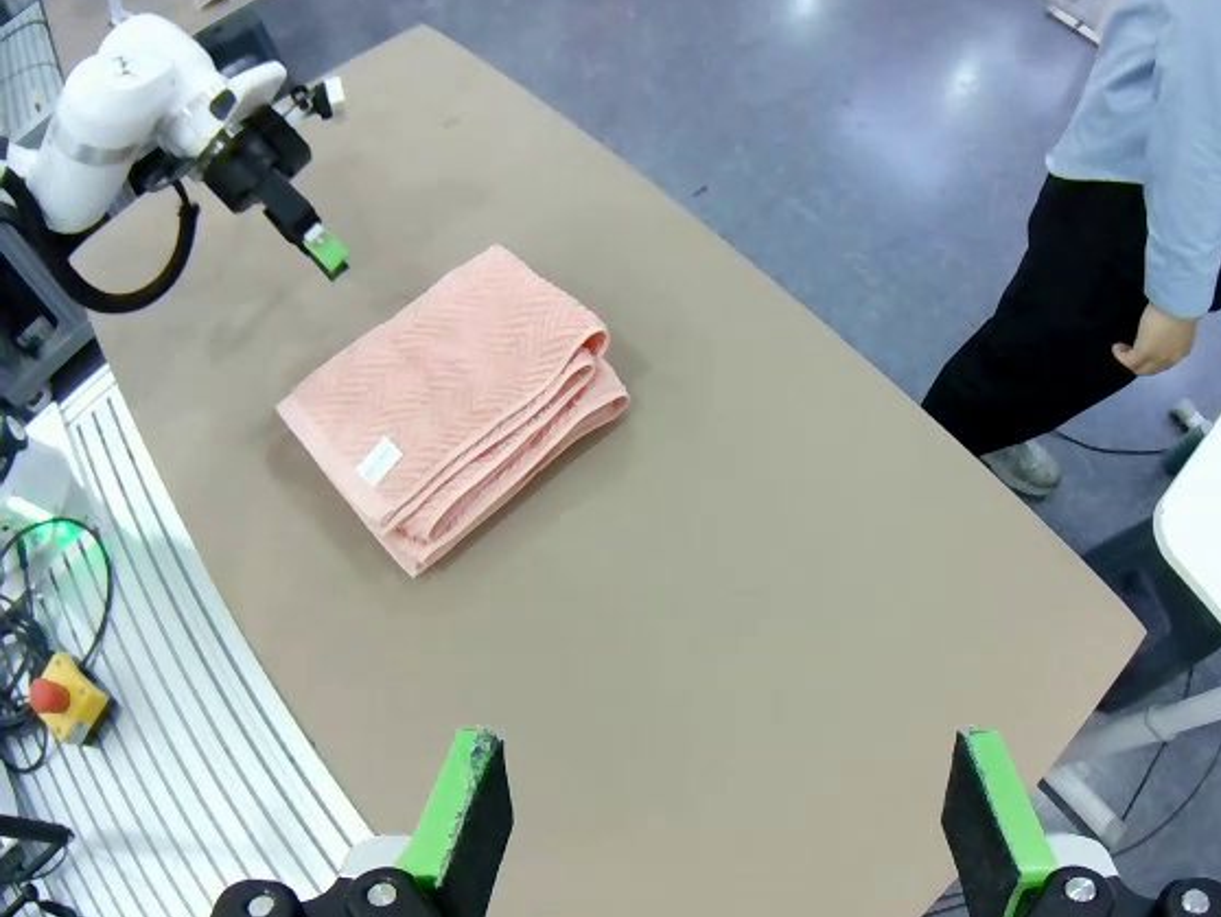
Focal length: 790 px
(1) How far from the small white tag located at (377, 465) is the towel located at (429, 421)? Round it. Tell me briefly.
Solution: Looks like 2 inches.
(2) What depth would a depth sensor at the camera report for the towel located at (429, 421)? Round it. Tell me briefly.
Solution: Roughly 25 inches from the viewpoint.
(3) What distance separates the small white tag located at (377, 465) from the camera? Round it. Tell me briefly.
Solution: About 24 inches.
